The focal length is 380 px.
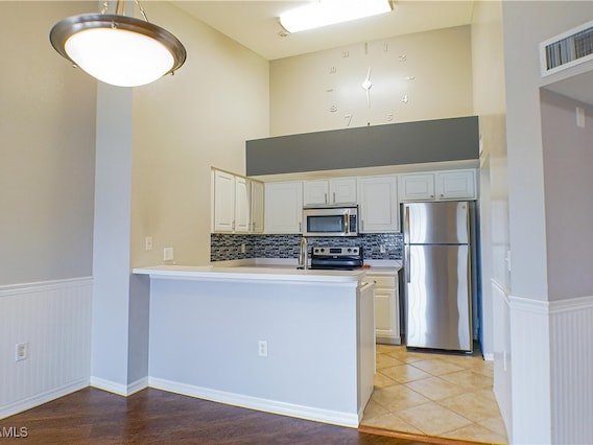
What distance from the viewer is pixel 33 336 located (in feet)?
9.23

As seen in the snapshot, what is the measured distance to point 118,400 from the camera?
9.45 ft

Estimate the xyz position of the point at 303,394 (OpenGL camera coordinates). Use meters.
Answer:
(0.05, -1.20, -2.63)

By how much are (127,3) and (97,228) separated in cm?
191

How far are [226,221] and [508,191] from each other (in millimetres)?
2903

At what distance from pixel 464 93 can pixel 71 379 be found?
5.02m

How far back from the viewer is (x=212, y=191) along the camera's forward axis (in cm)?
404

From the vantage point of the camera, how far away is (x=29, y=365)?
277 centimetres

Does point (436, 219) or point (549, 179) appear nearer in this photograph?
point (549, 179)

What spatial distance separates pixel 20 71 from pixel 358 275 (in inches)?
112

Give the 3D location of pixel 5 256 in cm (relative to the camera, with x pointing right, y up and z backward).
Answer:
(-206, -24, -263)

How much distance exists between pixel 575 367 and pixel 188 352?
2613 mm

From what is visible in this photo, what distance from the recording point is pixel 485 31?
3.15m

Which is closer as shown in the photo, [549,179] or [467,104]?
[549,179]

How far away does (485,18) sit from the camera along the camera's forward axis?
3.10 metres

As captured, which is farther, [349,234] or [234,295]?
[349,234]

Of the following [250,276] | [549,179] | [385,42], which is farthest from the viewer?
[385,42]

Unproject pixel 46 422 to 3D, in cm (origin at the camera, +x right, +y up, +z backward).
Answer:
(-171, -137, -255)

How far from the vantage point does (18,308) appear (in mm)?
2712

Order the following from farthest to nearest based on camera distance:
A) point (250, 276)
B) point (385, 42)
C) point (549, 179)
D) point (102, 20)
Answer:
1. point (385, 42)
2. point (250, 276)
3. point (549, 179)
4. point (102, 20)

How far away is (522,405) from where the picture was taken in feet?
7.10

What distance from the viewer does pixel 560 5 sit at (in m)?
2.07

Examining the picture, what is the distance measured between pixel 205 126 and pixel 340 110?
2.01 meters
